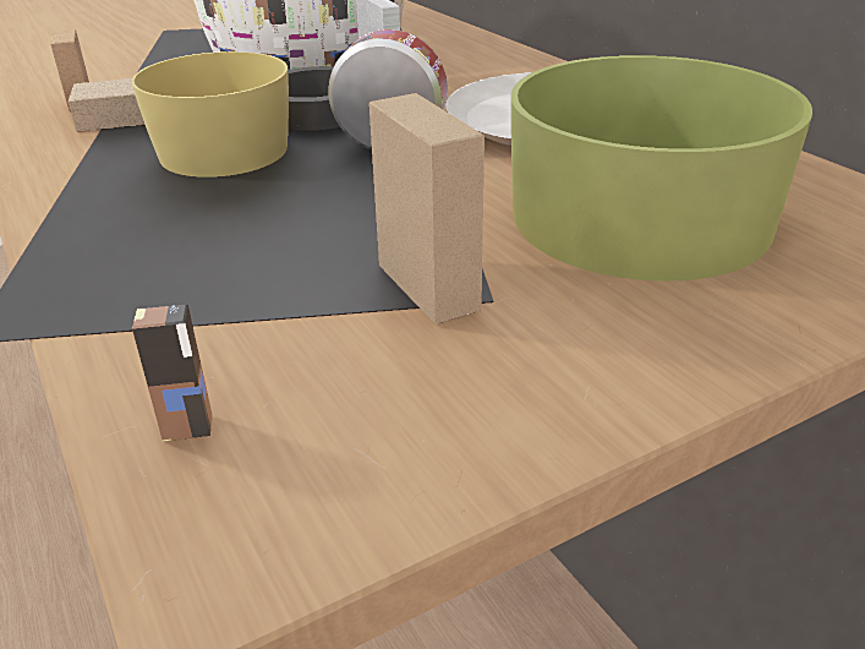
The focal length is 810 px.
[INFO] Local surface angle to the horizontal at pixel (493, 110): 0 degrees
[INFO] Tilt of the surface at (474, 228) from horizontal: 90 degrees
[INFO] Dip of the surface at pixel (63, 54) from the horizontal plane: 90 degrees
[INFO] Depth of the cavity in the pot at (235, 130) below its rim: 5.8 cm
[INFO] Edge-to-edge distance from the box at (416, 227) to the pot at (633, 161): 6.1 cm
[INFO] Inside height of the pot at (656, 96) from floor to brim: 7.3 cm
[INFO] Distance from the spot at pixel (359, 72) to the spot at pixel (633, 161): 24.6 cm
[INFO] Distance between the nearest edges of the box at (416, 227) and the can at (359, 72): 14.9 cm
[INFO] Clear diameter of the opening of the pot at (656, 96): 16.2 cm
